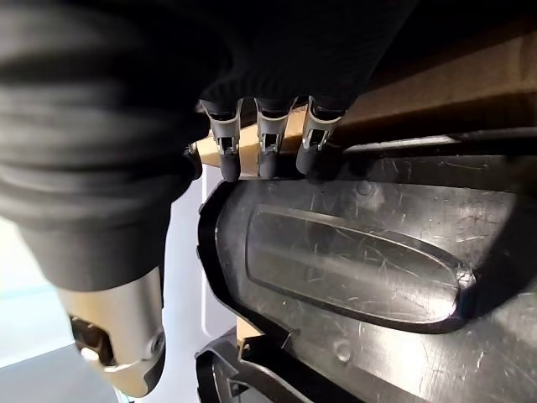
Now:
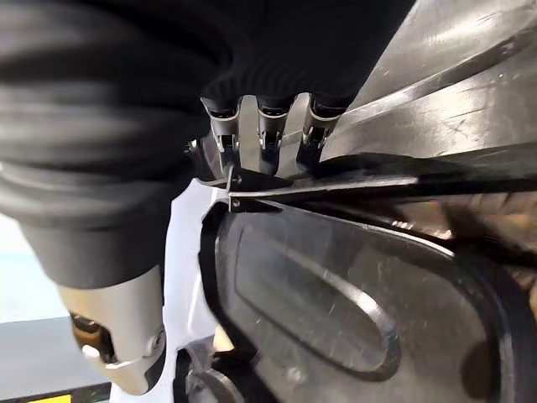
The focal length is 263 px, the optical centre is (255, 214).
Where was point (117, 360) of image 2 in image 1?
on the gripper
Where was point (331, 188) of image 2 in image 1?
[394, 144]
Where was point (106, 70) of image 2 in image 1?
on the gripper
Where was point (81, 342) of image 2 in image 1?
on the gripper
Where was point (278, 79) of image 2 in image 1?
on the gripper
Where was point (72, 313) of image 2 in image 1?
on the gripper
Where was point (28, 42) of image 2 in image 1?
on the gripper
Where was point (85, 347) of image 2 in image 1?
on the gripper
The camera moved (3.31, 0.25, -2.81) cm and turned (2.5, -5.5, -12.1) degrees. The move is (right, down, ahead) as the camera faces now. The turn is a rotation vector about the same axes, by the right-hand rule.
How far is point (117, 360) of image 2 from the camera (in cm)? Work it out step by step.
In image 1: it moves with the camera, so can't triangulate
Estimated depth ≈ 7.9 cm
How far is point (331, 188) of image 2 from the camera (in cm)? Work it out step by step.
In image 1: (394, 144)
Lens distortion: small
With the camera's turn undone = (394, 144) rotated by (-2.5, 5.5, 12.1) degrees = (438, 187)
Disparity in x = 438 - 331 = 107 px
Pixels from centre = 438 - 255 = 183 px
Depth = (focal length × move right - pixels from centre × move ahead) / disparity = (263 × 3.31 - 183 × (-2.81)) / 107 = (870.53 - (-514.23)) / 107 = 1384.76 / 107 = 12.9 cm
